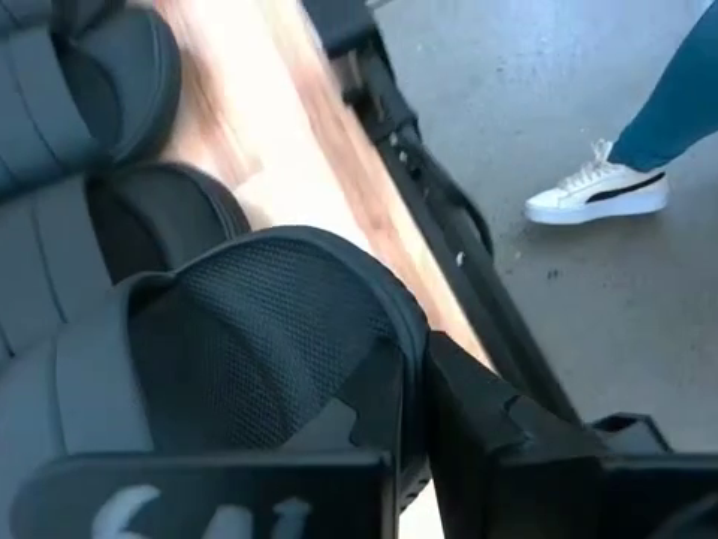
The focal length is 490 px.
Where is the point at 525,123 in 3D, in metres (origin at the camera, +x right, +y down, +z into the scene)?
(0.370, -0.323, 1.064)

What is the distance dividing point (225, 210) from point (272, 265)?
0.102 meters

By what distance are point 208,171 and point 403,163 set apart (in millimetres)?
111

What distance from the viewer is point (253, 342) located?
0.438ft

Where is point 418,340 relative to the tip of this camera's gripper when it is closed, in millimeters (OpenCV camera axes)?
(-1, -6, -11)

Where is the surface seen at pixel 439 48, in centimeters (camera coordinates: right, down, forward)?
(19.5, -53.7, 117.5)

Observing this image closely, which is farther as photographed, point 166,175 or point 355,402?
point 166,175

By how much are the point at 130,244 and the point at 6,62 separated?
0.421ft

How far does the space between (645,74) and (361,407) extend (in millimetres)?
1209

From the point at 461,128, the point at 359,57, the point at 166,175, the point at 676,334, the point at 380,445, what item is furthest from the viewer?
the point at 461,128

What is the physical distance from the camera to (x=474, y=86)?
1123mm

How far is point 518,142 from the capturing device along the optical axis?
1.060 metres

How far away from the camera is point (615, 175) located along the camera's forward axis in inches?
35.94

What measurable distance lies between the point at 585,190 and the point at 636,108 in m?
0.250

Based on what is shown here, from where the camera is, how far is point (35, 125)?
24.5 cm

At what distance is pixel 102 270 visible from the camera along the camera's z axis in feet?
0.690

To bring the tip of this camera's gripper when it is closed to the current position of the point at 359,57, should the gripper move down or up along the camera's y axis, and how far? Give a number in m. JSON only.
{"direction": "up", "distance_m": 0.111}

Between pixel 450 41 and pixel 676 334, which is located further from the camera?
pixel 450 41

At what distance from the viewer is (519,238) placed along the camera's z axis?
1011mm

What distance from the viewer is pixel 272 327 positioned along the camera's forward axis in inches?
5.16

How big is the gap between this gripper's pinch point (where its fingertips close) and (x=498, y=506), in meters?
0.052

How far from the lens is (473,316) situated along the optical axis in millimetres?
209

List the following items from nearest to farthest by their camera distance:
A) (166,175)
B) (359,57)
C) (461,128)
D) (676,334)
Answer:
(359,57) < (166,175) < (676,334) < (461,128)

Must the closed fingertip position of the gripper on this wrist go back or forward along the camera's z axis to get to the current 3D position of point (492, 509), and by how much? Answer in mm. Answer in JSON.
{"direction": "back", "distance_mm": 49}

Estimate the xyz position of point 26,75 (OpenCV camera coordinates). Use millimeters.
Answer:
(-172, -100, 254)

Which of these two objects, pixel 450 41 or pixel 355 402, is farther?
pixel 450 41
